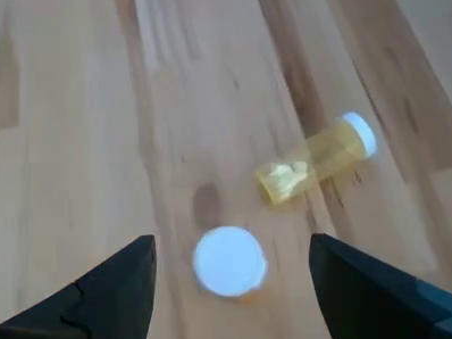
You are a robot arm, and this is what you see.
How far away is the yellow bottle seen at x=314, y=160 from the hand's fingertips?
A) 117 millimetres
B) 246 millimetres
A)
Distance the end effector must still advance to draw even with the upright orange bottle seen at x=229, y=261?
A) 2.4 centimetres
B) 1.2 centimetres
A)
